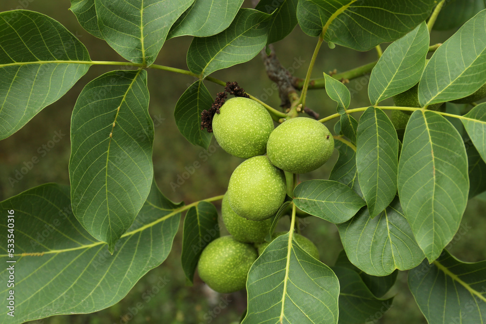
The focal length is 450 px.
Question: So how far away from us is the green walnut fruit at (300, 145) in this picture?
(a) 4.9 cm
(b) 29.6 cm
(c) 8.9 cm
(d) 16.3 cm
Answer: (b)

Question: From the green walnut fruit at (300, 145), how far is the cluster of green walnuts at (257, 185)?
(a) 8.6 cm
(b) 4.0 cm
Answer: (b)

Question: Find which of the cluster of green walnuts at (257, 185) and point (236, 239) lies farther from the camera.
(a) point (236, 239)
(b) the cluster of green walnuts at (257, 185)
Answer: (a)

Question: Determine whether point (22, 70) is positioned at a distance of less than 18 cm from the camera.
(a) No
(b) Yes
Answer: (a)

